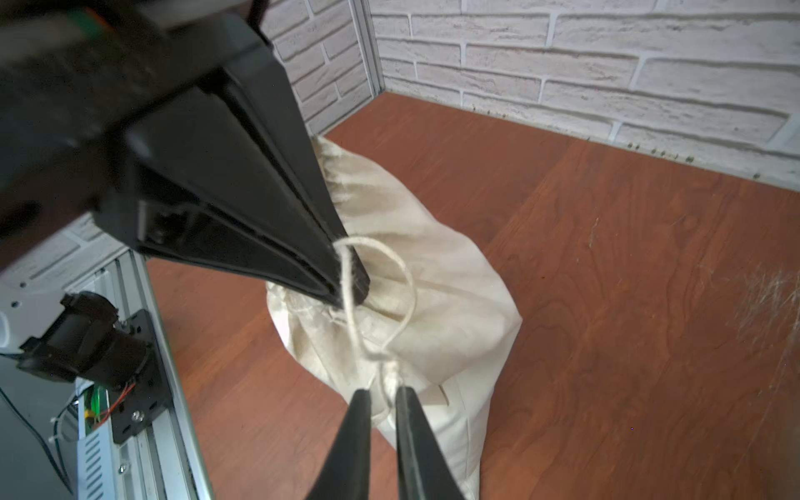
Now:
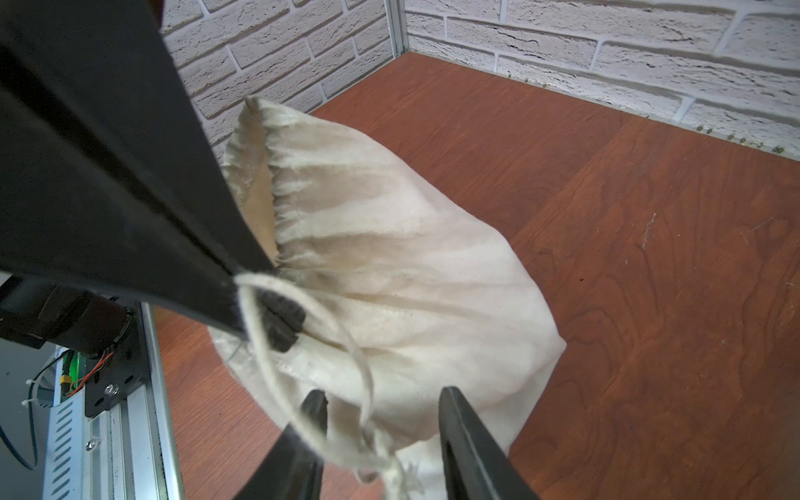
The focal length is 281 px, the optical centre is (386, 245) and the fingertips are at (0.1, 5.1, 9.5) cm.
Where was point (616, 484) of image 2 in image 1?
[579, 437]
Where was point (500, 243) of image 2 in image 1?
[474, 248]
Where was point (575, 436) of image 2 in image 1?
[546, 404]
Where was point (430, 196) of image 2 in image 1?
[426, 211]
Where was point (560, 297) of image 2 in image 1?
[527, 293]
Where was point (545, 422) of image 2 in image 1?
[521, 396]
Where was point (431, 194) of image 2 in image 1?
[425, 210]
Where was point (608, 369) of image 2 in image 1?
[568, 347]
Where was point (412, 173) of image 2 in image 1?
[411, 194]
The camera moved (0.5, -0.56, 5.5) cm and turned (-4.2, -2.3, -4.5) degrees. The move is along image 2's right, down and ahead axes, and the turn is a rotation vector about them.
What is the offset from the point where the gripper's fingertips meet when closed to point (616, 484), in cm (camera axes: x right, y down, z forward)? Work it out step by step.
Same point in image 1: (579, 437)
Lens distortion: small
Corrected for the turn = (579, 437) rotated by (4.2, 2.3, 4.5) degrees = (571, 427)
Disparity in y = 427 - 484 = -57 px
Pixels from centre = 427 - 245 = 182 px
Depth = (focal length * move down - pixels from centre * move ahead) / disparity = (281 * (-0.56) - 182 * 5.5) / (-57) = (-157.36 - 1001) / (-57) = -1158.36 / (-57) = 20.3 cm
Right of the camera: about 16.7 cm
Down from the camera: about 16.1 cm
Offset = (right, down, depth) - fingertips = (16.7, 16.1, 20.3) - (0.1, 5.1, 9.5) = (16.6, 11.0, 10.8) cm
Between the fingers? no
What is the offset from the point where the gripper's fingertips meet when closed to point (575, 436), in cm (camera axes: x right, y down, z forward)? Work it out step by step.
Same point in image 1: (546, 404)
Lens distortion: small
Corrected for the turn = (546, 404) rotated by (4.2, 2.3, 4.5) degrees = (542, 393)
Disparity in y = 393 - 436 = -43 px
Pixels from centre = 393 - 245 = 148 px
Depth = (focal length * move down - pixels from centre * move ahead) / disparity = (281 * (-0.56) - 148 * 5.5) / (-43) = (-157.36 - 814) / (-43) = -971.36 / (-43) = 22.6 cm
Right of the camera: about 15.3 cm
Down from the camera: about 14.3 cm
Offset = (right, down, depth) - fingertips = (15.3, 14.3, 22.6) - (0.1, 5.1, 9.5) = (15.2, 9.2, 13.1) cm
Between the fingers? no
